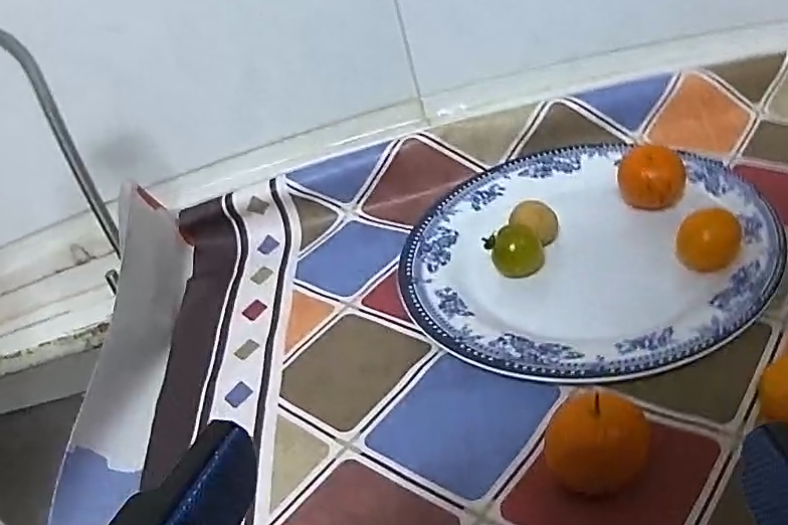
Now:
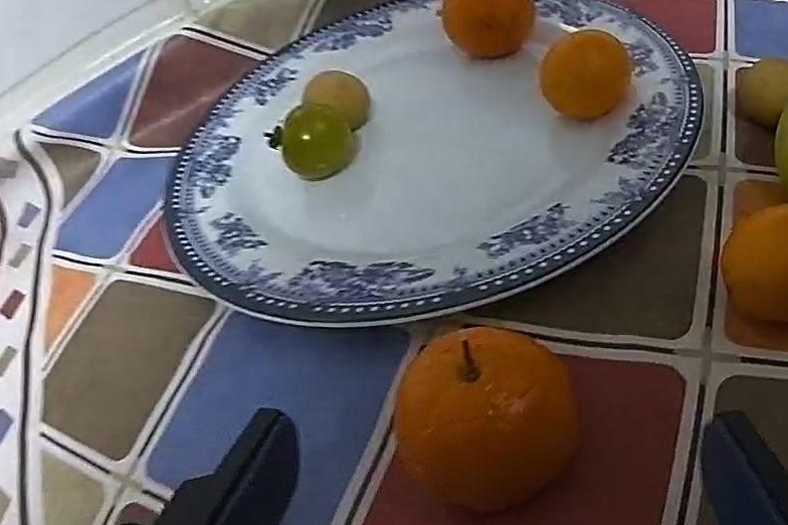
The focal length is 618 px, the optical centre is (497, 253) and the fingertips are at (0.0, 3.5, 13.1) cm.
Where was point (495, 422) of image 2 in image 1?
[602, 443]
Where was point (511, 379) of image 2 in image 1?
[618, 421]
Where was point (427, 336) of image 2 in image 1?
[571, 393]
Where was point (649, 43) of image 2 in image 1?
[761, 218]
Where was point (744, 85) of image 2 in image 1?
out of view
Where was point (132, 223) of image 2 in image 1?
[365, 275]
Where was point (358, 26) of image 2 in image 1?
[554, 161]
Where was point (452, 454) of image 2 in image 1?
[574, 457]
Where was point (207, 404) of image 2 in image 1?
[415, 409]
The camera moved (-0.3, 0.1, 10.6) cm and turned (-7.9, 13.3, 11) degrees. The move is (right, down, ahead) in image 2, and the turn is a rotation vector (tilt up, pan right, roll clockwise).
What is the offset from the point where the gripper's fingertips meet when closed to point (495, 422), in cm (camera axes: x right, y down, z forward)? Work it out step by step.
Same point in image 1: (602, 443)
Lens distortion: too large to triangulate
Depth ≈ 12.0 cm
Right of the camera = (x − centre x) × depth ÷ focal length = (495 − 497) × 12.0 ÷ 618 = 0.0 cm
Down from the camera = (y − centre y) × depth ÷ focal length = (422 − 253) × 12.0 ÷ 618 = 3.3 cm
Offset = (right, down, depth) − fingertips = (0.0, 3.3, 12.0) − (0.0, 3.5, 13.1) = (0.0, -0.2, -1.1) cm
Between the fingers? yes
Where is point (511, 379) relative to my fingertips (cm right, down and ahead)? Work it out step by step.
Same point in image 1: (618, 421)
Lens distortion: too large to triangulate
Depth ≈ 12.4 cm
Right of the camera = (x − centre x) × depth ÷ focal length = (511 − 497) × 12.4 ÷ 618 = 0.3 cm
Down from the camera = (y − centre y) × depth ÷ focal length = (379 − 253) × 12.4 ÷ 618 = 2.5 cm
Offset = (right, down, depth) − fingertips = (0.3, 2.5, 12.4) − (0.0, 3.5, 13.1) = (0.3, -1.0, -0.7) cm
Between the fingers? maybe
